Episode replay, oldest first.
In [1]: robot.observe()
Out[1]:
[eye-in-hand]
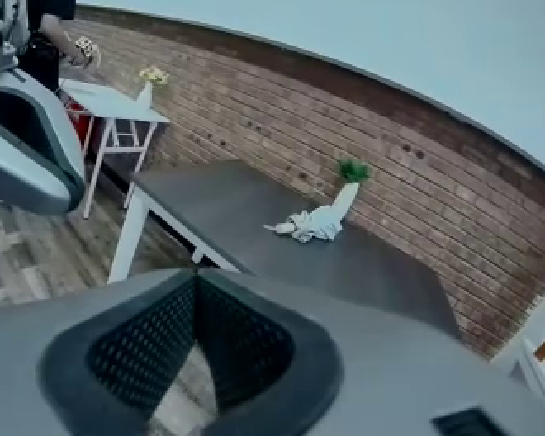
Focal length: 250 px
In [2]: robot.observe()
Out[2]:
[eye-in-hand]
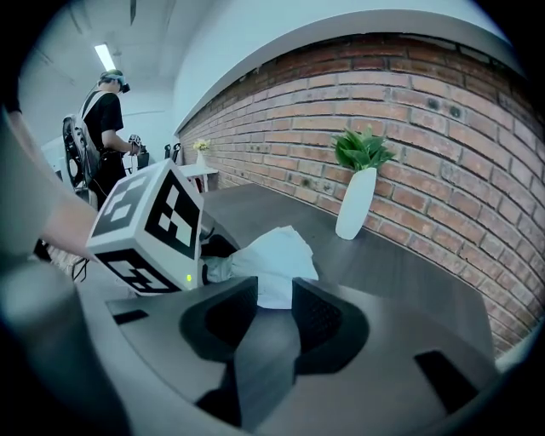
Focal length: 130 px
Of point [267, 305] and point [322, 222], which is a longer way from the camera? point [322, 222]
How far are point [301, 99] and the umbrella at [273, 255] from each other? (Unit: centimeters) ~58.6 cm
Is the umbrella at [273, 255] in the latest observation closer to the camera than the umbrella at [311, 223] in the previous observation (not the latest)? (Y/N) Y
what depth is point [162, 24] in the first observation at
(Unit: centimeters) ~128.5 cm
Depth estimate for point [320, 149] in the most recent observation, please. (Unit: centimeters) ~43.2 cm
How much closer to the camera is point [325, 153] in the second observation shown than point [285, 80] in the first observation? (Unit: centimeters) 77.8 cm
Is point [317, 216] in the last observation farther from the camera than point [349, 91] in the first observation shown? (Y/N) N
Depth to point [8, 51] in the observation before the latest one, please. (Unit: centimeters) ~8.3 cm
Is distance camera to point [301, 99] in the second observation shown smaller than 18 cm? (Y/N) N
